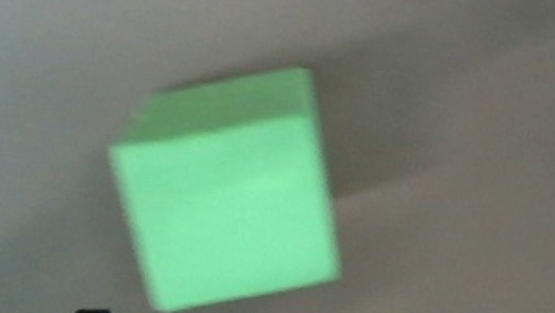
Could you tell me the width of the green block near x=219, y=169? 63 mm
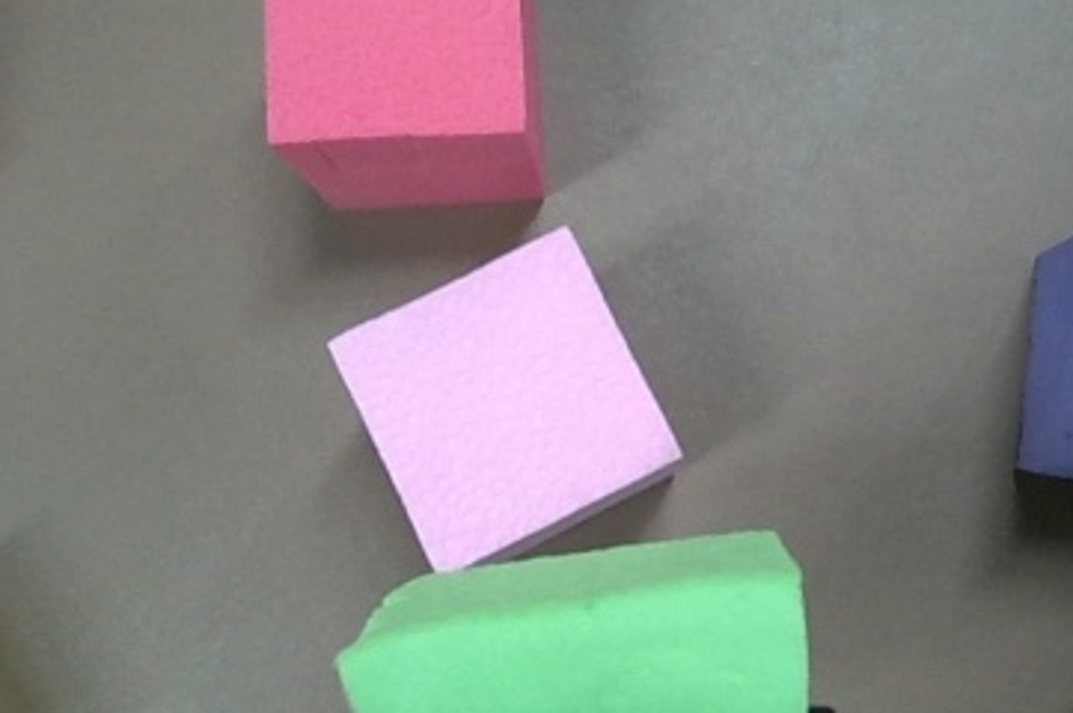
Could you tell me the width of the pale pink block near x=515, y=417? 58 mm
